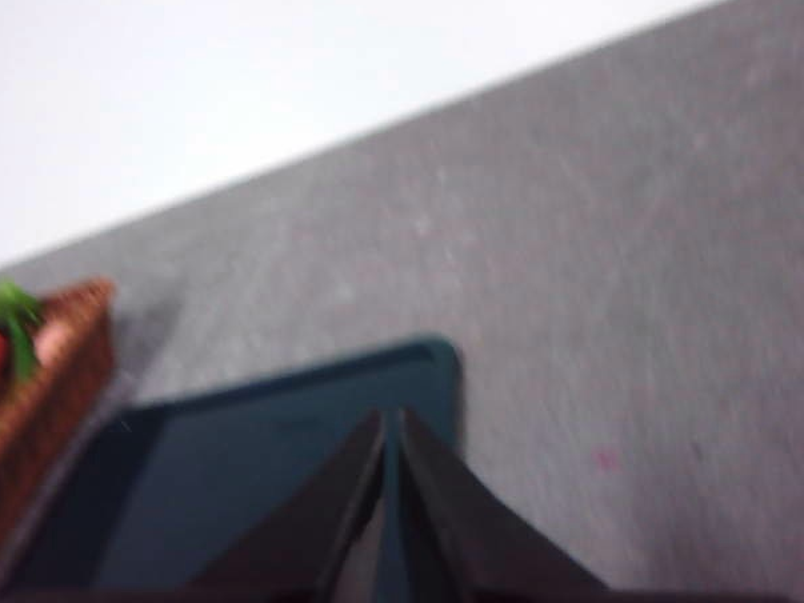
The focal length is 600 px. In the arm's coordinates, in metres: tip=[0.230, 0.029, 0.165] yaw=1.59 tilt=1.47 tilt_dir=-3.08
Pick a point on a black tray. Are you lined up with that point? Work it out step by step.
Black tray: at (218, 478)
Spot straight below the gripper: below the image
Error right in the image: about -0.158 m
Error up in the image: about 0.154 m
Image right, in the arm's axes = (cos(yaw), sin(yaw)) = (cos(1.59), sin(1.59)) = (-0.019, 1.000)
Image up, in the arm's axes = (-sin(yaw), cos(yaw)) = (-1.000, -0.019)
Move = error right * image right + error up * image up = -0.158 * (-0.019, 1.000) + 0.154 * (-1.000, -0.019) = (-0.151, -0.161) m
Goal = tip + move = (0.230, 0.029) + (-0.151, -0.161) = (0.079, -0.132) m
Distance to move = sqrt((-0.151)^2 + (-0.161)^2) = 0.221 m
Lined up (within 0.02 m)? 0.221 >= 0.02, so no
